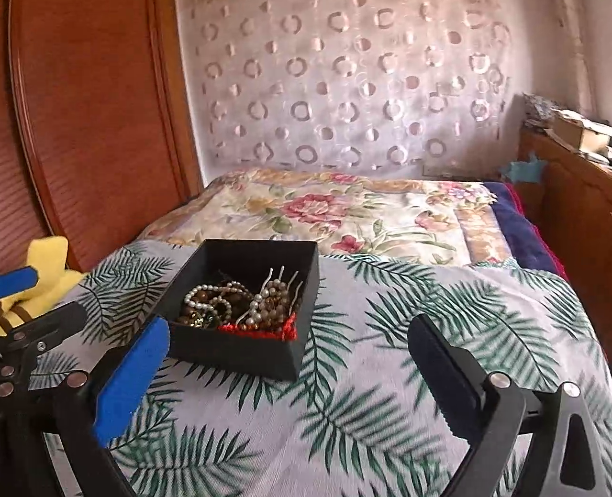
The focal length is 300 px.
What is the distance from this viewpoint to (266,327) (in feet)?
0.77

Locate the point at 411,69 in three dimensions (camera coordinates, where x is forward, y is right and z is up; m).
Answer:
(1.570, 0.708, 1.152)

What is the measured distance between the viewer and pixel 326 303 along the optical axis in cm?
30.0

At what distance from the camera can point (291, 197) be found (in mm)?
1275

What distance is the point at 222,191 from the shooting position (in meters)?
1.26

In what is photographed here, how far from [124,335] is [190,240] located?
2.264ft

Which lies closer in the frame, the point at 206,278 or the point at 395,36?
the point at 206,278

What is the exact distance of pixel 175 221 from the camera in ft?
3.40

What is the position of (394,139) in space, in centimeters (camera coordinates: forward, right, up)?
(187.0, 61.9, 74.3)

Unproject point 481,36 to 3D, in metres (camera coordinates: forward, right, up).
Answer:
(1.283, 1.179, 1.353)

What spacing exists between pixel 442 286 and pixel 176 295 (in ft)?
0.91

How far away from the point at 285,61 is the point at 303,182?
3.397ft

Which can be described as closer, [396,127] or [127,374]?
[127,374]

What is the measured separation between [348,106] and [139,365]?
79.94 inches

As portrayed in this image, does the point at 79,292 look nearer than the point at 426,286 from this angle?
No

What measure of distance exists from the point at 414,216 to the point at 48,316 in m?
1.08

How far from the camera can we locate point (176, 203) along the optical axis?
131.2 centimetres

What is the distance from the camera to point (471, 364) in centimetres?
7.4

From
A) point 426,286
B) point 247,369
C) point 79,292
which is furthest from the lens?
point 79,292

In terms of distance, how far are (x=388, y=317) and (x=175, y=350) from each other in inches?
7.93

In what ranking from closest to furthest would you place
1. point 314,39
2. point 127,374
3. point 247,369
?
point 127,374 < point 247,369 < point 314,39

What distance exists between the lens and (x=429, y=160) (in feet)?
6.16

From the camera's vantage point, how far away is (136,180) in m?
1.03
